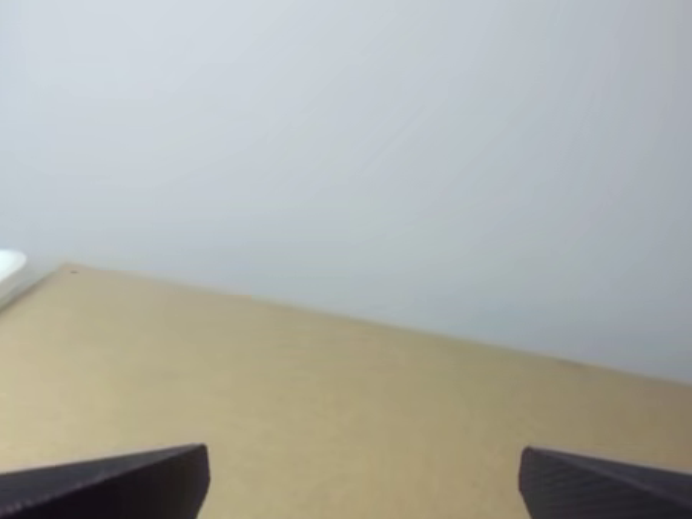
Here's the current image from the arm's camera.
1. Please tell me the depth of the spot at pixel (669,449) as seen from the camera. Answer in m.
around 0.416 meters
2. Estimate depth: the spot at pixel (634,146). Answer in m.
around 0.650 meters
3. how far is it the spot at pixel (338,57) to the spot at pixel (59,143)
Answer in m.
around 0.388 meters
4. Tell me how far into the scene the spot at pixel (152,335) sits, measured from the camera. Answer in m.
around 0.423 meters
5. Compare the spot at pixel (59,143) with the spot at pixel (117,410): which one is closer to the camera?
the spot at pixel (117,410)
